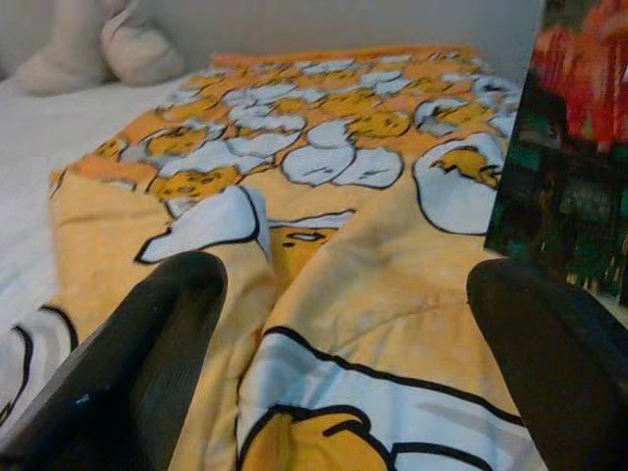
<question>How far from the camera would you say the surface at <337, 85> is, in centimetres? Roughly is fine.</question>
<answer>About 93 cm.</answer>
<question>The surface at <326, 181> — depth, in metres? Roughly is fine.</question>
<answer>About 0.54 m.</answer>
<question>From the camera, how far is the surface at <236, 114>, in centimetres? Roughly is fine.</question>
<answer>About 82 cm.</answer>
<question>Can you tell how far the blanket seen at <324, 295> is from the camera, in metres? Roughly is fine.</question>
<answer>About 0.32 m.</answer>
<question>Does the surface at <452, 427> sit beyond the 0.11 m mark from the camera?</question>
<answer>Yes.</answer>
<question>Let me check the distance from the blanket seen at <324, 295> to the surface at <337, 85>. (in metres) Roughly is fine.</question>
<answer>About 0.73 m.</answer>
